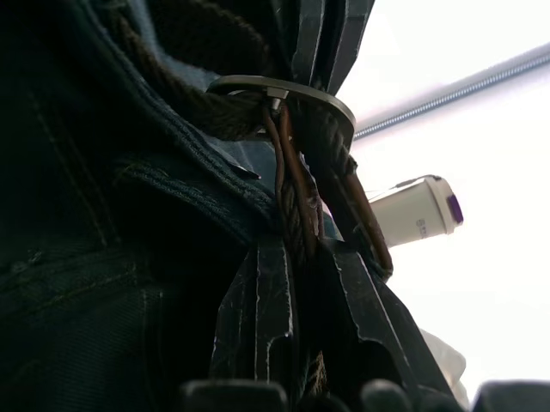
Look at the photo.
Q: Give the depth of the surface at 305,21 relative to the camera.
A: Looks like 86 mm.
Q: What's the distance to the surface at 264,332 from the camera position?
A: Approximately 60 mm.
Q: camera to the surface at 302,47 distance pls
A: The depth is 87 mm.
